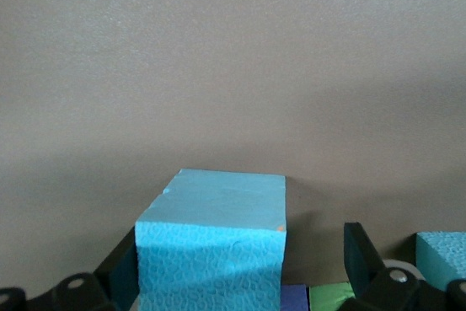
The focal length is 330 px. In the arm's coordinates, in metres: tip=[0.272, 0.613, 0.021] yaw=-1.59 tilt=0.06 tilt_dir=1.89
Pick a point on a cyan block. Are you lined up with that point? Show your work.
Cyan block: at (215, 243)
Spot straight below the gripper: (249, 228)
Gap right in the picture ~ -0.008 m
Gap up in the picture ~ 0.014 m, after correcting for the viewing angle (in raw pixels, the point is below the landing spot)
Picture right, in the arm's axes = (cos(yaw), sin(yaw)) = (cos(-1.59), sin(-1.59)) = (-0.019, -1.000)
Picture up, in the arm's axes = (-sin(yaw), cos(yaw)) = (1.000, -0.019)
Move = gap right * picture right + gap up * picture up = -0.008 * (-0.019, -1.000) + 0.014 * (1.000, -0.019) = (0.014, 0.008) m
New position = tip + move = (0.272, 0.613) + (0.014, 0.008) = (0.286, 0.621) m
Distance to move = sqrt(0.014**2 + 0.008**2) = 0.016 m
Lined up (within 0.02 m)? 0.016 < 0.02, so yes
